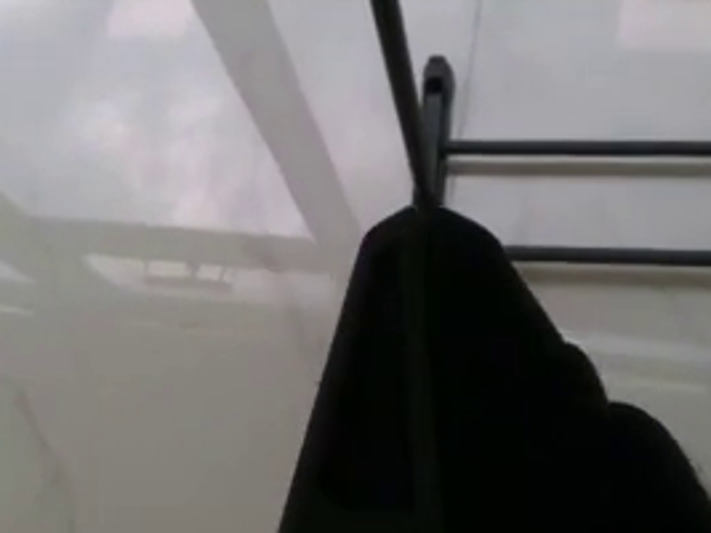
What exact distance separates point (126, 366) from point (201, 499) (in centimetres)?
19.1

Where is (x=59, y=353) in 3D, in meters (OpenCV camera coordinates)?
(-0.366, 0.107, 1.057)

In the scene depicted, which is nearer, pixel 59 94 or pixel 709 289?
pixel 709 289

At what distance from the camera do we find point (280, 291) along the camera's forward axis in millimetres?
1046

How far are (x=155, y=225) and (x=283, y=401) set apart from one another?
0.293 metres

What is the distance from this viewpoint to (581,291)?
3.247ft

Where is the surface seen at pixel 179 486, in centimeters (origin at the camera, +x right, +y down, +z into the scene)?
(-19.9, 24.7, 96.6)

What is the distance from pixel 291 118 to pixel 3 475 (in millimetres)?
563

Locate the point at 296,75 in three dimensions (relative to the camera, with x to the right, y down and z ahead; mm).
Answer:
(-81, -255, 1159)

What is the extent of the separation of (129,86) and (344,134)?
12.69 inches

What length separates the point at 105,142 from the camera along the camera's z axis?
1.167 meters

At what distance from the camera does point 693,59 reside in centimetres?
107.4

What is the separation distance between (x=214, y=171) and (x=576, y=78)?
47.8 cm

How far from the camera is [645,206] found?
101.5cm

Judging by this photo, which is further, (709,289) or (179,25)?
(179,25)

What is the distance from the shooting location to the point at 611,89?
1.079m

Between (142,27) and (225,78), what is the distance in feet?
0.535

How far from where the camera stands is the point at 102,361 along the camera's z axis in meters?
1.044

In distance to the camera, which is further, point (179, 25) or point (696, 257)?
point (179, 25)

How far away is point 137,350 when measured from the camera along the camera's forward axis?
3.424 feet

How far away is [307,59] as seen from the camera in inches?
45.91
